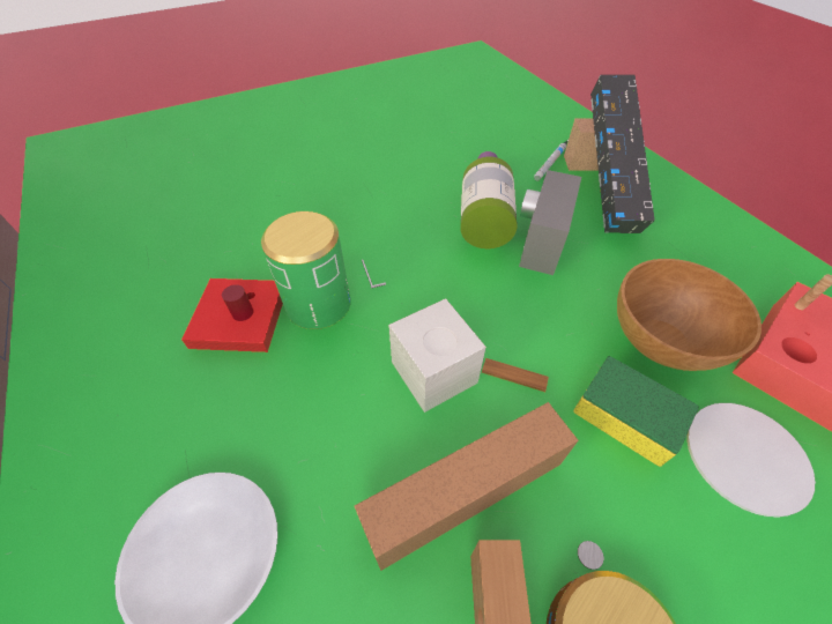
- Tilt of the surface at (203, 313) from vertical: 90°
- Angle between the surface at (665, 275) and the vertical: 16°
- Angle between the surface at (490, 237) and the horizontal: 90°
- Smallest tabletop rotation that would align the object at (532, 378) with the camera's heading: 70°
